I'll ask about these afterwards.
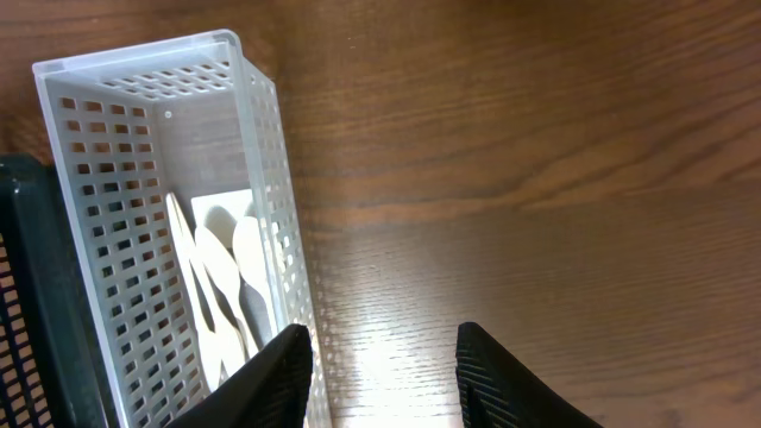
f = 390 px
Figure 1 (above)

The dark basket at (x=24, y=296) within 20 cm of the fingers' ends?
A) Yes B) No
B) No
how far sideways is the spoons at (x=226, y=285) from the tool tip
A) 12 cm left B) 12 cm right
A) 12 cm left
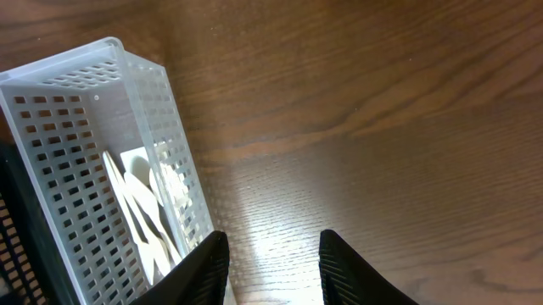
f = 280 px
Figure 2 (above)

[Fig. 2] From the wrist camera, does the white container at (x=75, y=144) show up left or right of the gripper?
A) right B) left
B) left
